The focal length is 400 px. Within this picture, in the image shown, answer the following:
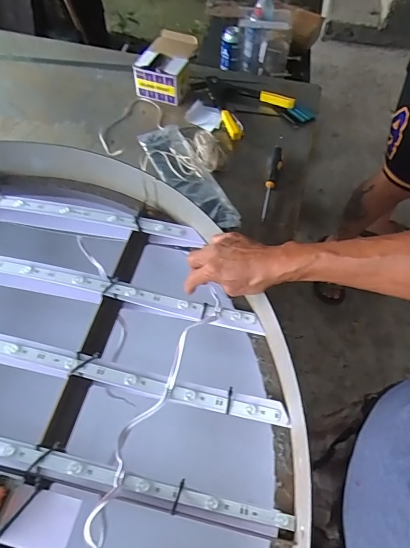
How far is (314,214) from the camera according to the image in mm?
1756

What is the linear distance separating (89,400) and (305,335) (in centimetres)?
108.0

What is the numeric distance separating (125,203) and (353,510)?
55.1 cm

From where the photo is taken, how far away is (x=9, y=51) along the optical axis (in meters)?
1.095

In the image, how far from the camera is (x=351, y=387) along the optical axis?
4.446 ft

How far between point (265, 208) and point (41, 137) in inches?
21.92

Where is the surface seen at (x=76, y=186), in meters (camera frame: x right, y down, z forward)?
(-0.232, -0.161, 0.726)

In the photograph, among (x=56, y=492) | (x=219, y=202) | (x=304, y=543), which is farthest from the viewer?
(x=219, y=202)

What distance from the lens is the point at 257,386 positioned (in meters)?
0.611

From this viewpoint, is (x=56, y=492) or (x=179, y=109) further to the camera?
(x=179, y=109)

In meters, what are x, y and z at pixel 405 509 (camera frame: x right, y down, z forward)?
(0.150, 0.173, 0.305)

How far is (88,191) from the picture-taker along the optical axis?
722 millimetres

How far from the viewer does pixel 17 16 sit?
5.547 ft

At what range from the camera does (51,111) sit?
95.6 cm

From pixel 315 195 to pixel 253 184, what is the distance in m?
1.080

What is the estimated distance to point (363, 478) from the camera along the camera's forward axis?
0.360m

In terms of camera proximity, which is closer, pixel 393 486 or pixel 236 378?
pixel 393 486

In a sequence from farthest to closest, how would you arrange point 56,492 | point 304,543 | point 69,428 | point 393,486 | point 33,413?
point 33,413, point 69,428, point 56,492, point 304,543, point 393,486

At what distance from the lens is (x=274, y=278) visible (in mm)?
488

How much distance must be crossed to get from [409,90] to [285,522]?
112.5 cm

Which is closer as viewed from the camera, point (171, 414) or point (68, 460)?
point (68, 460)

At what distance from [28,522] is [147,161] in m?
0.656

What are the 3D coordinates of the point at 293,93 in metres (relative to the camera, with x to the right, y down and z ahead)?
(0.239, -0.489, 1.041)
